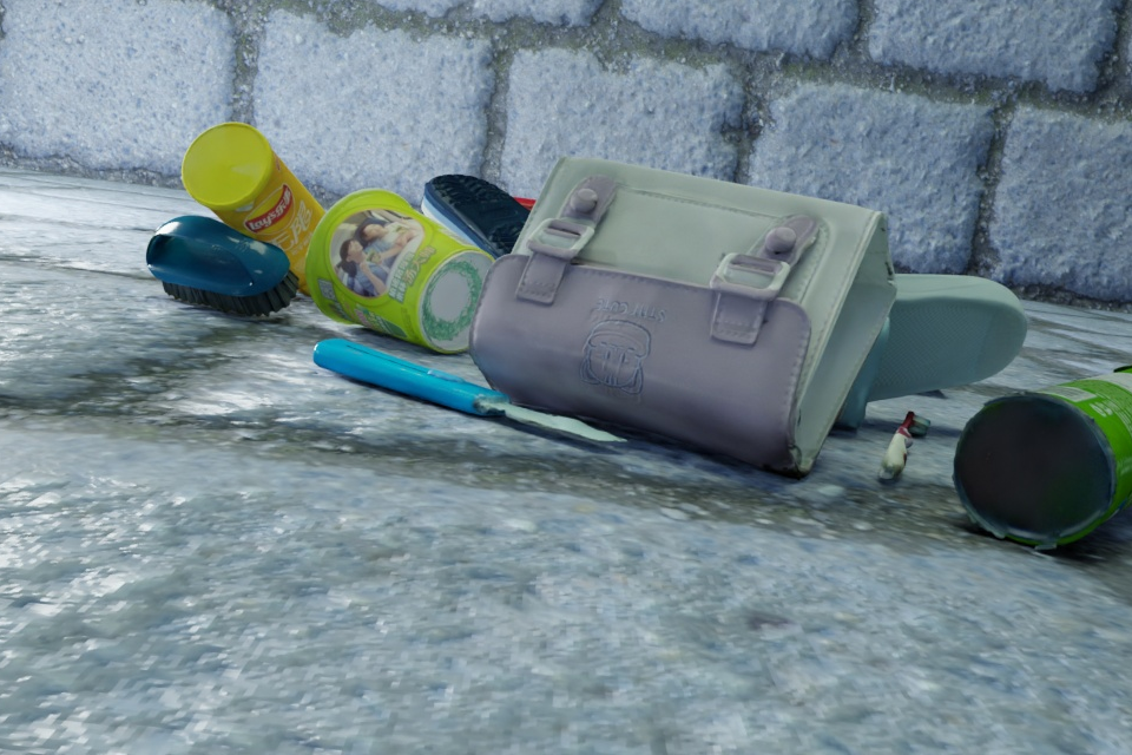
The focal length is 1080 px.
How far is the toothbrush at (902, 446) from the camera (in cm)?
63.8
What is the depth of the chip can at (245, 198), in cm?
91.1
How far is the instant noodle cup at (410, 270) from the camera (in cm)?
81.4
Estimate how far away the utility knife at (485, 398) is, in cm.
61.1
